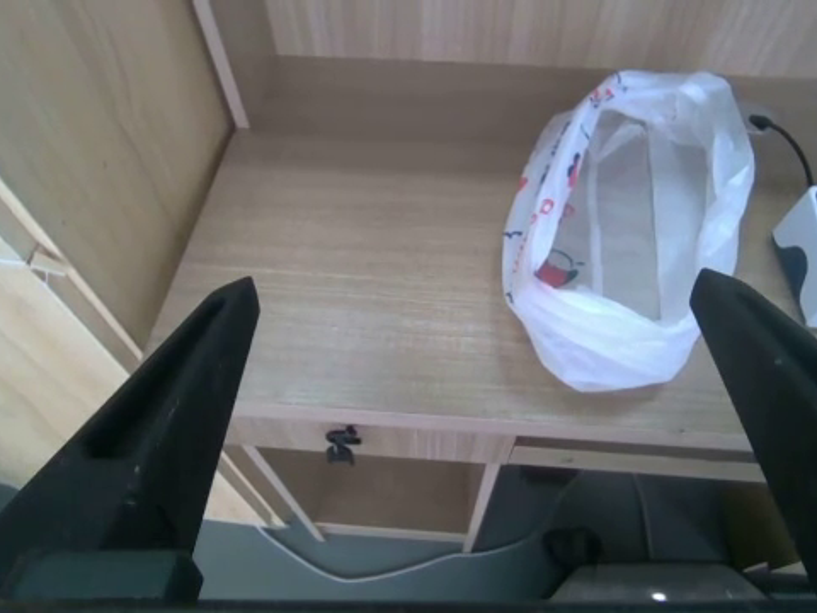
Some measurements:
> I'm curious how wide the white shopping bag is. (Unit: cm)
I'd put it at 18.4 cm.
